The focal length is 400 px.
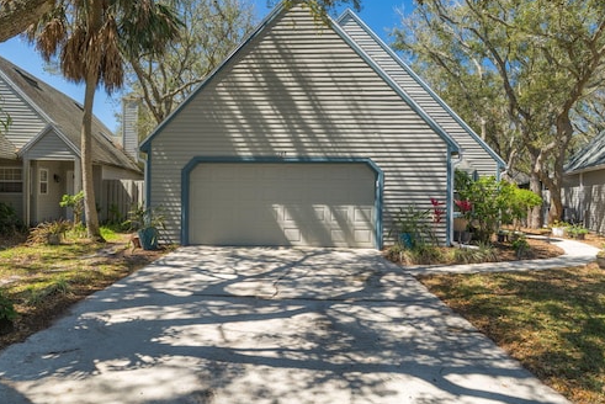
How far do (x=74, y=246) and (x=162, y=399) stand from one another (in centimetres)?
827

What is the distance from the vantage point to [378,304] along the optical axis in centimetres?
580

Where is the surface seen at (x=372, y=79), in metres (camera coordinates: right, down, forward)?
(1.75, -3.07, 10.02)

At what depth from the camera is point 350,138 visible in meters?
10.1

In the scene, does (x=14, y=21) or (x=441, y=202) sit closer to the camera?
(x=14, y=21)

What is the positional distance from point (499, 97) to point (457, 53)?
3354mm

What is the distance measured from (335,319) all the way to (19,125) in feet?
43.4

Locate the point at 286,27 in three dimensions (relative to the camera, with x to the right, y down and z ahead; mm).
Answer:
(-412, -4398, 10022)

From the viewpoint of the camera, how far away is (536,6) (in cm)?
1359

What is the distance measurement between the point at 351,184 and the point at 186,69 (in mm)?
13820

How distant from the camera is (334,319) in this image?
202 inches

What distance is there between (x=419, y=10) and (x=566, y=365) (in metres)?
18.9

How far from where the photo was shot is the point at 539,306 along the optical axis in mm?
5750

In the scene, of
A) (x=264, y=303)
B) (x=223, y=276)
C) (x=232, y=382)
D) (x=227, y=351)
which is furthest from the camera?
(x=223, y=276)

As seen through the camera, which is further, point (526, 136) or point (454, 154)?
point (526, 136)

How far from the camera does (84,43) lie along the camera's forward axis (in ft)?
32.7

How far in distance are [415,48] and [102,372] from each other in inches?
791

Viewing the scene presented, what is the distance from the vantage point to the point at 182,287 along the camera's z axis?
21.2ft

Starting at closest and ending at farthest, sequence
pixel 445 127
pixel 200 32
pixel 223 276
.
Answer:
1. pixel 223 276
2. pixel 445 127
3. pixel 200 32

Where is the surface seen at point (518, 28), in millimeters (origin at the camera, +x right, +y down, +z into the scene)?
(7771, -6257, 14585)

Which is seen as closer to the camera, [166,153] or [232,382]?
[232,382]

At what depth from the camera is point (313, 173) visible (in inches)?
401

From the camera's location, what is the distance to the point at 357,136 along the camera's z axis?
10102 mm
